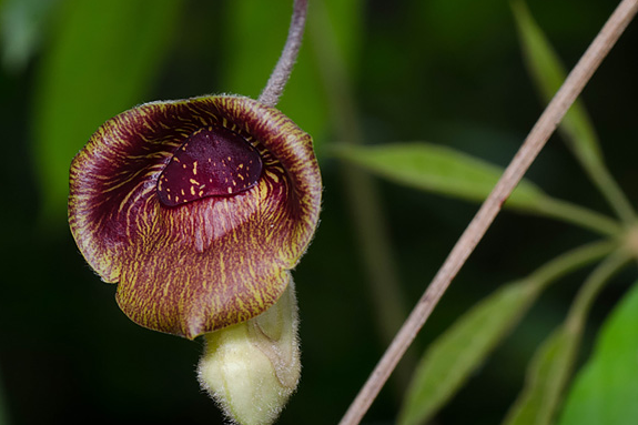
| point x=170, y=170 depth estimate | 159 mm |
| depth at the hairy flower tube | 158 mm |
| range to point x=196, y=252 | 154 mm |
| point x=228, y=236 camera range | 155 mm |
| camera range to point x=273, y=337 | 157 mm |
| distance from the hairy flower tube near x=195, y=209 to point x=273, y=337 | 17 mm |
